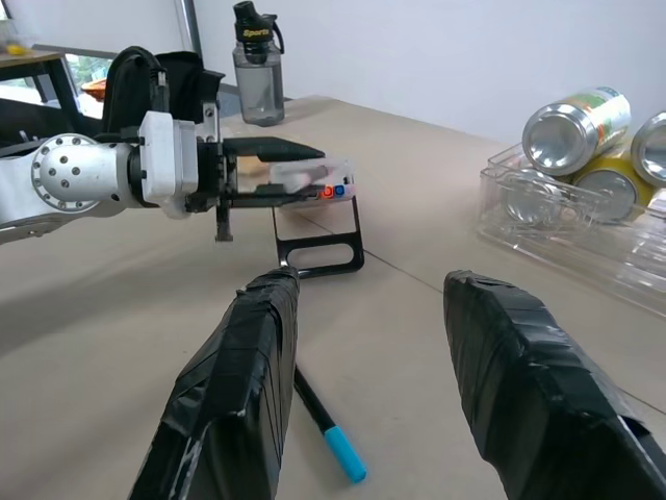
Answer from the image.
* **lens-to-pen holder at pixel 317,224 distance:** 458 mm
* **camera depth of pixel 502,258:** 392 mm
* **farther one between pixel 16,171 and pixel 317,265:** pixel 317,265
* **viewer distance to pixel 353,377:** 282 mm
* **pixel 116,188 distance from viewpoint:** 292 mm
